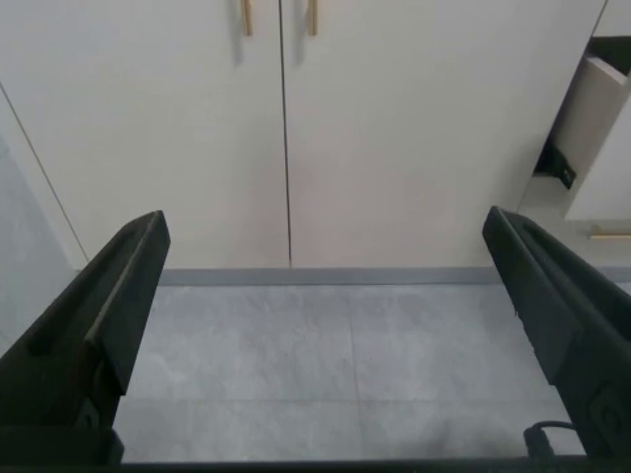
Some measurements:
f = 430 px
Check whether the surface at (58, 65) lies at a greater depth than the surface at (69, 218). No
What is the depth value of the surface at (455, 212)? ~79.2 centimeters
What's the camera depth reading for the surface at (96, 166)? ~70.2 centimeters
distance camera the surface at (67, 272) ~86.0 centimeters
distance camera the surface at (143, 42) ~56.5 centimeters
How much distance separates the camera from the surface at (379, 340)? ~89.7 centimeters
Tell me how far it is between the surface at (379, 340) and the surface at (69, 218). ~66.3 centimeters
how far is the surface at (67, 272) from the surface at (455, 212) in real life ~78.5 centimeters
